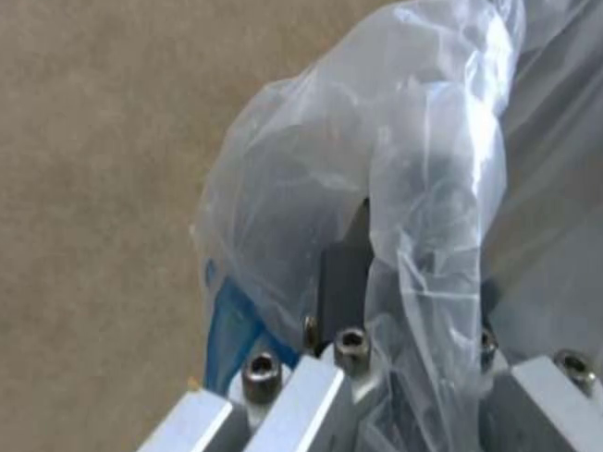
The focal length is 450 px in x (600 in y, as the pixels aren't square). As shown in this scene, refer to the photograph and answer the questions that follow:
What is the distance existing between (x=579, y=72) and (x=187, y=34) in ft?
1.982

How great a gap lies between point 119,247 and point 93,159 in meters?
0.092

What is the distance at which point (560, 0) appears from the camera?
0.154 m

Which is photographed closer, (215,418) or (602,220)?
(215,418)

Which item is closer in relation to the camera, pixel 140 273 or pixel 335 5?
pixel 140 273

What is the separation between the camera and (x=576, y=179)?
204mm

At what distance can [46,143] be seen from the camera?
54.3cm

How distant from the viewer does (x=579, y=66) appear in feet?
0.577

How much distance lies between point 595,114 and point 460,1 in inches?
4.11

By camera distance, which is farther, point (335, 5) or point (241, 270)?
point (335, 5)

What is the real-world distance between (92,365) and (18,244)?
0.123 m

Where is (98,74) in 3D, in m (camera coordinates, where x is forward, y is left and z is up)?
(0.605, 0.258, 0.145)

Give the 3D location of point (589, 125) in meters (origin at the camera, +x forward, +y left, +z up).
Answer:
(0.191, -0.129, 0.034)

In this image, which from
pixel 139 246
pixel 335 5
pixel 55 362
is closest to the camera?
pixel 55 362

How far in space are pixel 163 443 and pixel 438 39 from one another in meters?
0.099

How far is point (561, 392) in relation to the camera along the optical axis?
79mm

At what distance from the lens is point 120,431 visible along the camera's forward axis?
0.453 meters

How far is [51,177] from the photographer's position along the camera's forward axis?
0.529 metres

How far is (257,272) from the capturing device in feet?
0.530

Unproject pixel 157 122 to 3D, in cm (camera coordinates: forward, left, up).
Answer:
(60.9, 18.5, 10.1)

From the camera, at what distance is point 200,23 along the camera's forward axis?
707 mm

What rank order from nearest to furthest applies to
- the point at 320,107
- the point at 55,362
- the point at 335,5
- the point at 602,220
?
the point at 320,107 → the point at 602,220 → the point at 55,362 → the point at 335,5

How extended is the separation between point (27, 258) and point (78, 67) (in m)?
0.207
